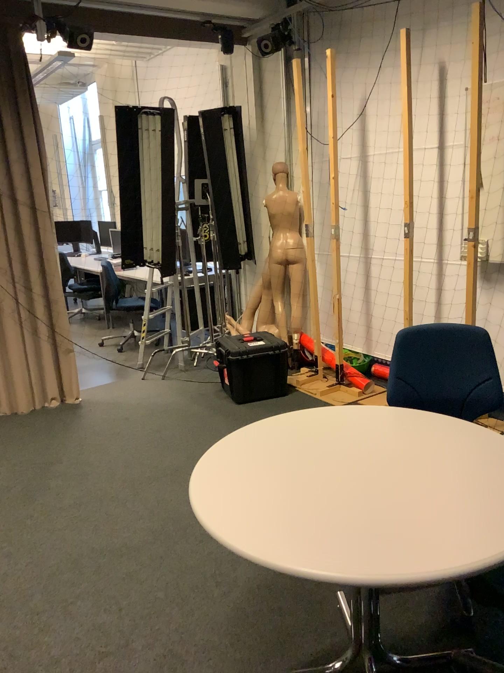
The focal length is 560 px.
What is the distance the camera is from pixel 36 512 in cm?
281

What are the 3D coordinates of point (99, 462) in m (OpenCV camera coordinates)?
(-0.90, 0.79, 3.31)

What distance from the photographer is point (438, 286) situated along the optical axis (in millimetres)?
3855

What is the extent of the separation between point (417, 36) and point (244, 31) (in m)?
1.41

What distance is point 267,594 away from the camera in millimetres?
2129

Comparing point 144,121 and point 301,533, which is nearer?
point 301,533

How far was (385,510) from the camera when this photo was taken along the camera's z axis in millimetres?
1367

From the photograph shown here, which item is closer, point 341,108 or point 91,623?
point 91,623

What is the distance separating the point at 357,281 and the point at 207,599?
281 cm

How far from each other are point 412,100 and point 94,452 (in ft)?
10.1

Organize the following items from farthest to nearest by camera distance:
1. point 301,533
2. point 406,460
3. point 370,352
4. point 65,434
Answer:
point 370,352 → point 65,434 → point 406,460 → point 301,533

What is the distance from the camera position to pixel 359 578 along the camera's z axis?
113 cm

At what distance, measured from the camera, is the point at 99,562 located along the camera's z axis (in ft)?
7.84

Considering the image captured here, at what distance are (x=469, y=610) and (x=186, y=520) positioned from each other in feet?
4.43

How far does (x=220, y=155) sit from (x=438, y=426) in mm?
3459

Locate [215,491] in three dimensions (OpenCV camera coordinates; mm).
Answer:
(-97, 442, 1518)

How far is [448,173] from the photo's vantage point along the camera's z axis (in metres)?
3.62

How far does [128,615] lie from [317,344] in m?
2.85

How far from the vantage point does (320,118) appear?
402 cm

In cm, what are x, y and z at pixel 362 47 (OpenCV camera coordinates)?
(80, -203, 402)

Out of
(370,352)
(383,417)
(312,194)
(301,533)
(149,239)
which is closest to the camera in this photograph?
(301,533)

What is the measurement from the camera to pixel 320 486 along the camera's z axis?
150cm

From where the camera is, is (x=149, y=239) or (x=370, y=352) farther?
(x=149, y=239)
